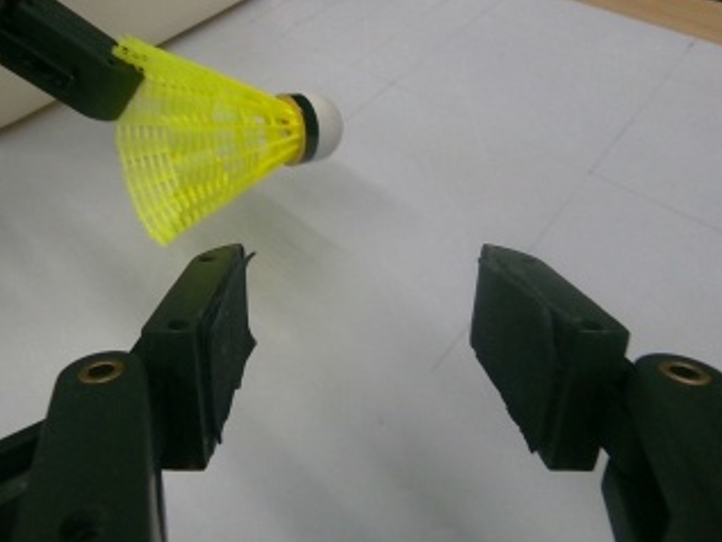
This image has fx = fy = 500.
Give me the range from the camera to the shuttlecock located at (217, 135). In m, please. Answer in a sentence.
Looking through the camera, the shuttlecock located at (217, 135) is about 0.158m away.
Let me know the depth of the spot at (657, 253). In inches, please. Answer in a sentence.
From the lens, the spot at (657, 253) is about 8.7in away.
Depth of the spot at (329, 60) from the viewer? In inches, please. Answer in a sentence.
The estimated depth of the spot at (329, 60) from the camera is 12.0in.
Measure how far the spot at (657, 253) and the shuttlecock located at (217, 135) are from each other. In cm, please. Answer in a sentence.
The 3D distance between the spot at (657, 253) and the shuttlecock located at (217, 135) comes to 18.7cm.
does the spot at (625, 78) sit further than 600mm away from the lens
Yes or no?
no
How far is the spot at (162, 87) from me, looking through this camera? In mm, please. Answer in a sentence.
The spot at (162, 87) has a depth from the camera of 158mm.
